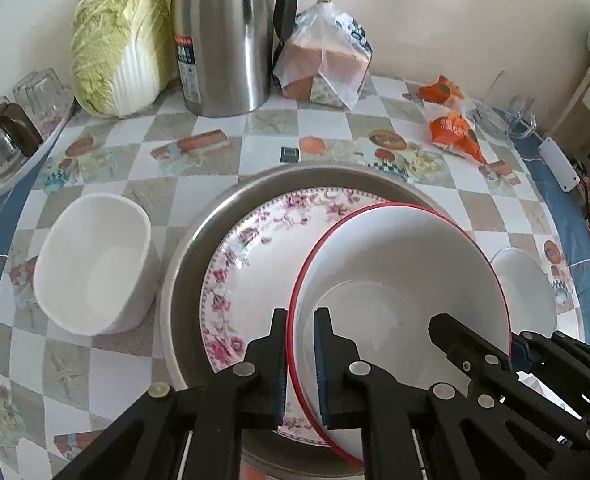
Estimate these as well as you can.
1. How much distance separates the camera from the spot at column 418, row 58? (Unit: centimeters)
38.8 cm.
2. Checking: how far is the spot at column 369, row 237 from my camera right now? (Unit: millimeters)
128 mm.
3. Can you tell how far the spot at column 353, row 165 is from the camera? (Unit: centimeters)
22.4 cm.
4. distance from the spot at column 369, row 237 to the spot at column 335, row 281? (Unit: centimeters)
3.1 cm.
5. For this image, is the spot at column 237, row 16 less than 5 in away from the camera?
Nope.
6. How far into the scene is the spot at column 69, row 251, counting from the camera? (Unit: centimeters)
18.2 cm.
